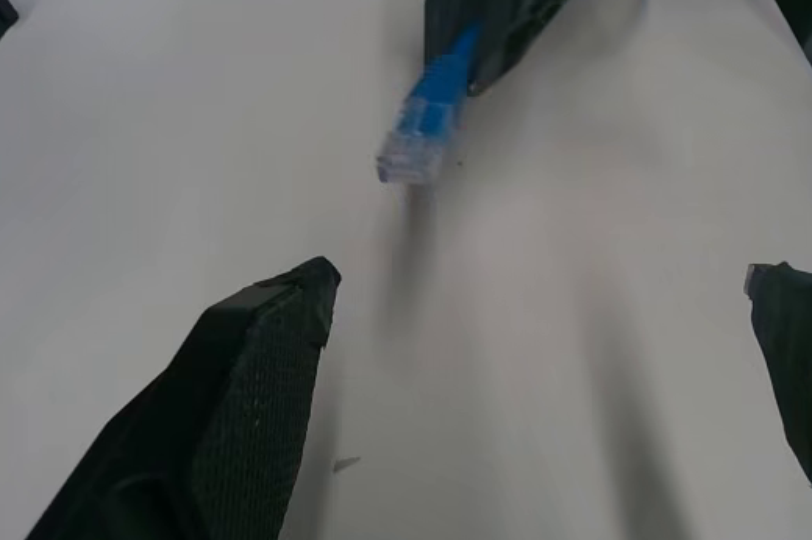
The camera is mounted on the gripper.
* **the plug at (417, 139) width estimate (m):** 0.012
